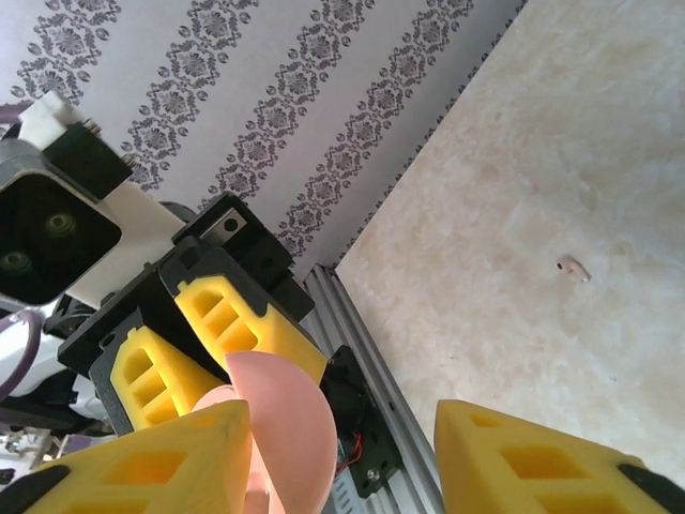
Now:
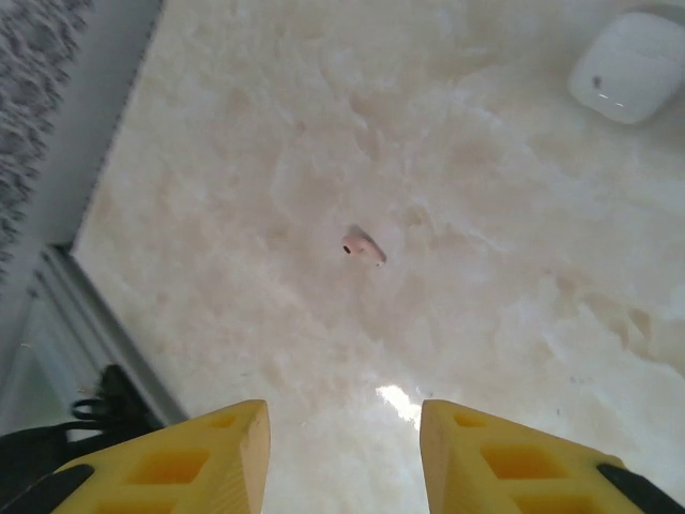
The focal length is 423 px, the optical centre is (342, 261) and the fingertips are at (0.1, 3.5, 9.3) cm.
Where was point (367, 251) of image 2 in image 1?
[575, 271]
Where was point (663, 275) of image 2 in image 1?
out of view
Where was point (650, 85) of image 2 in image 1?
out of view
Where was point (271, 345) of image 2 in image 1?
[480, 337]
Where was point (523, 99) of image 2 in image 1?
out of view
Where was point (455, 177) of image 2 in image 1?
[659, 222]
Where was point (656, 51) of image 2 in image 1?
out of view
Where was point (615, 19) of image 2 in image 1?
out of view
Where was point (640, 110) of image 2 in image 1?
out of view
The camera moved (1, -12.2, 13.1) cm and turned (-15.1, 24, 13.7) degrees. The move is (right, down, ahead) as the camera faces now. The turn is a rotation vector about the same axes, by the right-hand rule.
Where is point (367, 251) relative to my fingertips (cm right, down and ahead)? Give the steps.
In image 1: (575, 271)
Lens distortion: small
Corrected for the turn = (575, 271) rotated by (15.1, -24, -13.7) degrees = (367, 131)
Disparity in y = 131 - 251 = -120 px
Pixels from centre = 131 - 261 = -130 px
Depth = (focal length * move down - pixels from centre * move ahead) / disparity = (423 * (-12.2) - (-130) * 13.1) / (-120) = (-5160.6 - (-1703)) / (-120) = -3457.6 / (-120) = 28.8 cm
Right of the camera = (x - centre x) * depth / focal length = (367 - 342) * 28.8 / 423 = 1.7 cm
Down from the camera = (y - centre y) * depth / focal length = (251 - 261) * 28.8 / 423 = -0.7 cm
From the fingertips = (right, down, depth) - fingertips = (1.7, -0.7, 28.8) - (0.1, 3.5, 9.3) = (1.6, -4.2, 19.5) cm
Would the fingertips close on that exact spot? no
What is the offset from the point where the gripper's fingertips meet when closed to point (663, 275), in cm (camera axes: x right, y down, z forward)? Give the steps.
In image 1: out of view, so can't triangulate
Depth by eye ~ 20.1 cm
Right of the camera ~ 15.5 cm
Down from the camera ~ 0.7 cm
From the fingertips = (right, down, depth) - fingertips = (15.5, 0.7, 20.1) - (0.1, 3.5, 9.3) = (15.4, -2.8, 10.8) cm
Would the fingertips close on that exact spot? no
